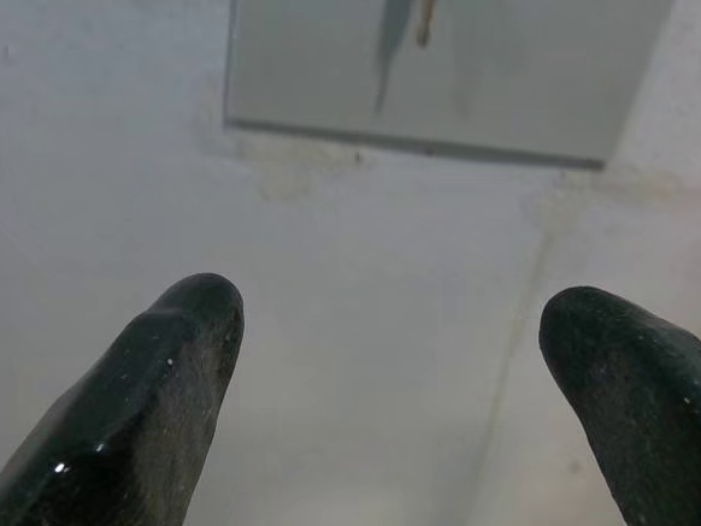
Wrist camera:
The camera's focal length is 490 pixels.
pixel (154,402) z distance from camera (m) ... 0.063
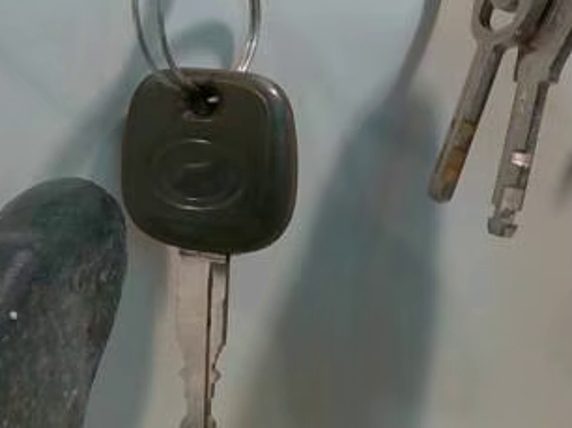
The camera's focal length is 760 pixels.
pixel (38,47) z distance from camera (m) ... 0.130
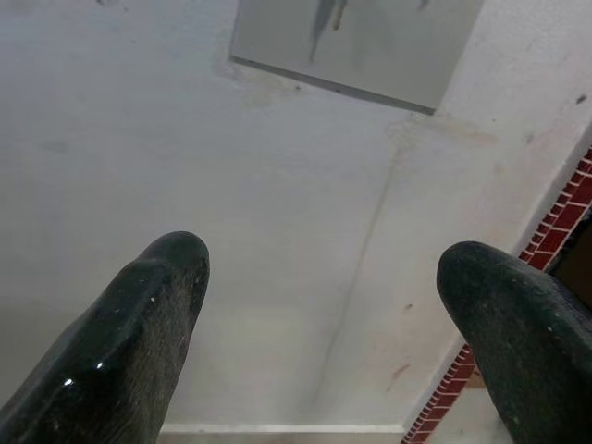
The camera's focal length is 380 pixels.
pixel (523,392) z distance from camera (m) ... 0.070
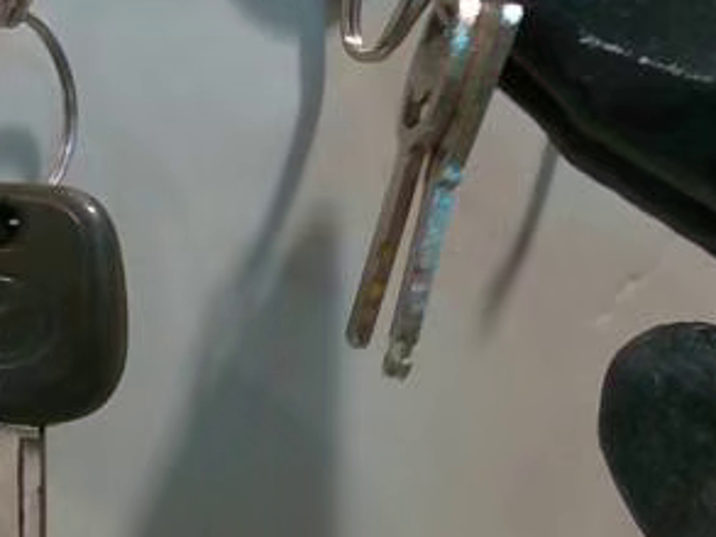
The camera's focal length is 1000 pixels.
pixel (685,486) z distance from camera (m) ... 0.092
